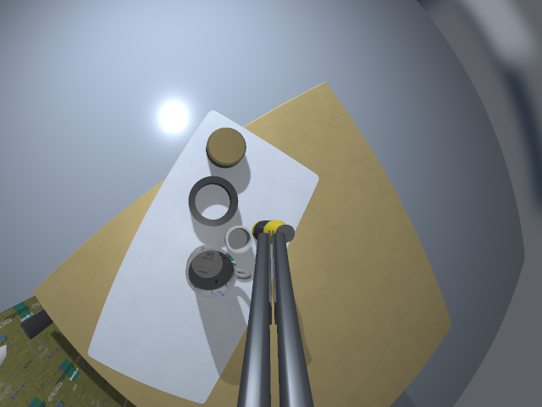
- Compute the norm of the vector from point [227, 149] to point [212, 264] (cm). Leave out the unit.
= 24.5
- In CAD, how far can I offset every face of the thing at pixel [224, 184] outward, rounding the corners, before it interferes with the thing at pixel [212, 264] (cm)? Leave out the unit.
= 3.8
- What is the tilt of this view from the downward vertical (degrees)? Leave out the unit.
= 19
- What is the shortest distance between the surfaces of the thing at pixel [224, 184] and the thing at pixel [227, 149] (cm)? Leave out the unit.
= 2.4
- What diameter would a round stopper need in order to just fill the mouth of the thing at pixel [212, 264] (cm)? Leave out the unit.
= 7.9
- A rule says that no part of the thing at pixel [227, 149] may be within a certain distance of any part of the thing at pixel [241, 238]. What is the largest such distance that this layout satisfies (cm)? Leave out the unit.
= 12.5
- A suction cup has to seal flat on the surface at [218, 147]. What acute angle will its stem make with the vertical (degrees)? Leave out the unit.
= 0
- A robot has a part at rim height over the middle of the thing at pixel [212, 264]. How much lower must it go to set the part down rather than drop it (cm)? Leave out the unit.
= 11.2
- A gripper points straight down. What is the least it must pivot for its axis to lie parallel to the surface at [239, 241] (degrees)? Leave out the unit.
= 90
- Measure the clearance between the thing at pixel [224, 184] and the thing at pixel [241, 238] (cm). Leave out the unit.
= 1.4
